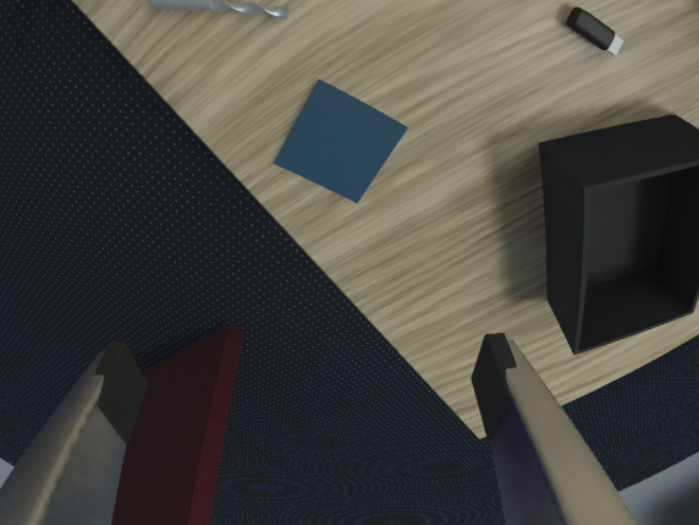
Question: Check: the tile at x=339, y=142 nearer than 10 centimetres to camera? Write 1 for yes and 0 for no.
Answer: 0

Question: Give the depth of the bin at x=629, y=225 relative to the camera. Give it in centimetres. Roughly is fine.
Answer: about 31 centimetres

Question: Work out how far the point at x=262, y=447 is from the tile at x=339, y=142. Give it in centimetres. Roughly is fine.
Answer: about 214 centimetres

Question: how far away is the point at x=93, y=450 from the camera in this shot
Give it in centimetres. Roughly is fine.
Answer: about 7 centimetres

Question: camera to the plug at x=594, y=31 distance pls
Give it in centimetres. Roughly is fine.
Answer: about 20 centimetres

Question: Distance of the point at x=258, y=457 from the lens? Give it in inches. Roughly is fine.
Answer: about 84 inches

